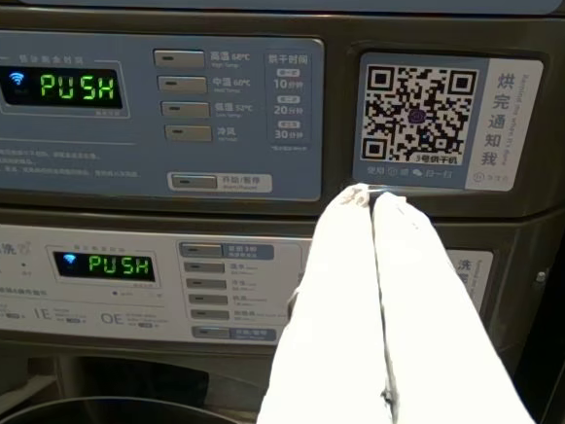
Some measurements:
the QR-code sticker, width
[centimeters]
Approximately 6.2 cm
